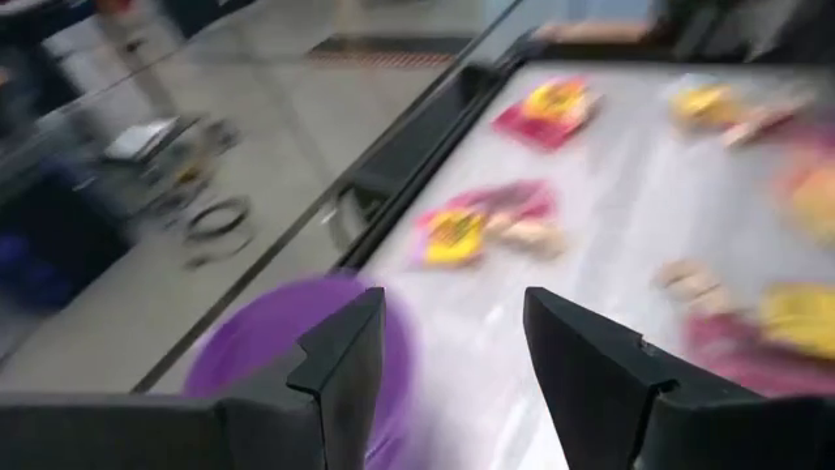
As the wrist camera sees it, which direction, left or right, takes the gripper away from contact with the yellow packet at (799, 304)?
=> Left
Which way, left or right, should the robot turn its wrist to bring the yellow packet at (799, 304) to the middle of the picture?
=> Right
